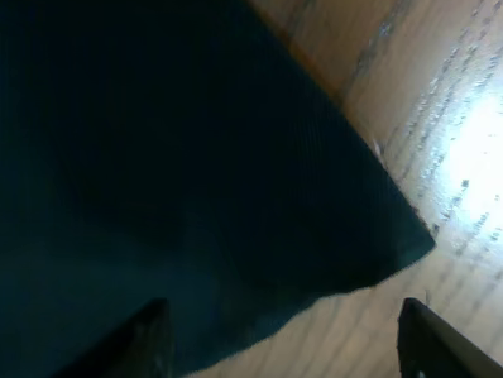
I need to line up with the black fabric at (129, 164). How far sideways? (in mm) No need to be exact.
left by 38
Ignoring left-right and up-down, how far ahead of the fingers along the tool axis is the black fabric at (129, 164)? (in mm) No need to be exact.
22
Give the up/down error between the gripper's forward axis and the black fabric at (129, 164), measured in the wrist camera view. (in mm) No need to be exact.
up by 33
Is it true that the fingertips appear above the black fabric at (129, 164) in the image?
no
